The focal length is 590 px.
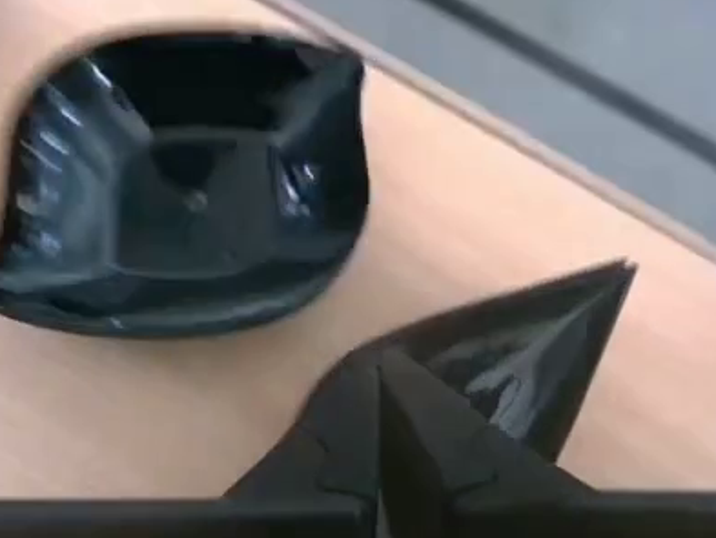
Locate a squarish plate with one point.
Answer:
(181, 181)

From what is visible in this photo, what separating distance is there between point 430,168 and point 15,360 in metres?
0.14

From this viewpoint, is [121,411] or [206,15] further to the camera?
[206,15]

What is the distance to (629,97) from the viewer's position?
116.5 cm

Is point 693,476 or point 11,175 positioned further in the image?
point 693,476

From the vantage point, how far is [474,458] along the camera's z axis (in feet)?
0.22

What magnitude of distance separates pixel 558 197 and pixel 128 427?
154mm

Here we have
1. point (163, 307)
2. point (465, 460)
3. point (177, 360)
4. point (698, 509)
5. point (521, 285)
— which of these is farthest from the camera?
point (521, 285)

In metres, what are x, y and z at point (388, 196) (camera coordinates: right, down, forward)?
(0.010, -0.023, 0.192)

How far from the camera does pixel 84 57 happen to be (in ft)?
0.50

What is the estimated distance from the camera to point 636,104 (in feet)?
3.82

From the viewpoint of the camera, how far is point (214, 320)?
13.7 cm

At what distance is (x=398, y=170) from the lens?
19.6 cm

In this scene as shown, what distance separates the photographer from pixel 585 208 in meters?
0.21

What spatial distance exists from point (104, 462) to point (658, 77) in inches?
51.43

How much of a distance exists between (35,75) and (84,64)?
0.04m

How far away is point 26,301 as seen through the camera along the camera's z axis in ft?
0.43

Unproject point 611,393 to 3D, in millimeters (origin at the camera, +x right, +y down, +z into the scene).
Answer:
(76, 38, 183)
